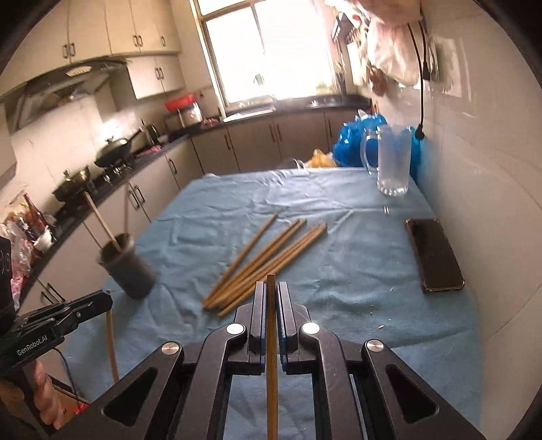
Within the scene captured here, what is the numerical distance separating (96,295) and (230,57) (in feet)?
7.593

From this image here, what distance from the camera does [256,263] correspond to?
335 millimetres

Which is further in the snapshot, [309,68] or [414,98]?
[309,68]

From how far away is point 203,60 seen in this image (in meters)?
1.473

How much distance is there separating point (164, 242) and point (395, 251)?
0.475 meters

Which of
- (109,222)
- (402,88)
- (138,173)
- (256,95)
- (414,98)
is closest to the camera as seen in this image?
(414,98)

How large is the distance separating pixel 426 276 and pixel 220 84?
2316mm

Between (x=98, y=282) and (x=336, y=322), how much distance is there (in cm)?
114.6

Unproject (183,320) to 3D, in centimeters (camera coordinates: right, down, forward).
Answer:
(-12.8, 13.1, 27.8)

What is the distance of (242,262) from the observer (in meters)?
0.351

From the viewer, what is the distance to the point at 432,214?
0.333 metres

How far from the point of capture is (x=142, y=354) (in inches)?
9.18

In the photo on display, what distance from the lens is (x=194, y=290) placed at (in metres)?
0.319

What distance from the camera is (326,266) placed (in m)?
0.309

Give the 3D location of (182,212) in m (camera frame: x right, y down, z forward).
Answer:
(-0.234, -0.060, 0.539)

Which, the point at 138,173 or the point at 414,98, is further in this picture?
the point at 138,173

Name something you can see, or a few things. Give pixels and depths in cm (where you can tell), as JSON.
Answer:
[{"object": "blue cloth", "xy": [339, 305], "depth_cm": 25.3}, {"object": "black phone", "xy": [434, 254], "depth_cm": 25.6}, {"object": "glass mug", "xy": [391, 166]}]

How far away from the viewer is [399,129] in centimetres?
34.1
